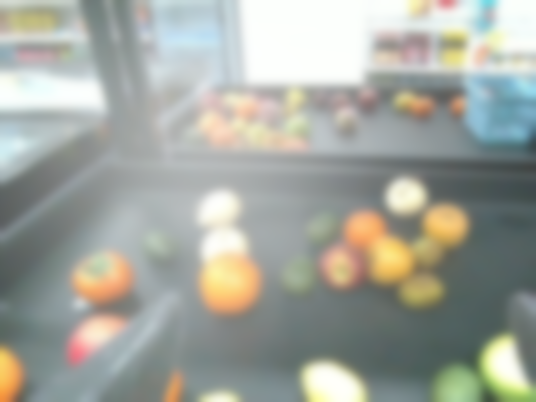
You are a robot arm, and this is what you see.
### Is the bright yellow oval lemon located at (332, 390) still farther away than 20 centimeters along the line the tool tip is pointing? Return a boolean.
True

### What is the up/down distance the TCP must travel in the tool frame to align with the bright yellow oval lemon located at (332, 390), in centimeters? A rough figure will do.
Approximately 36 centimeters down.

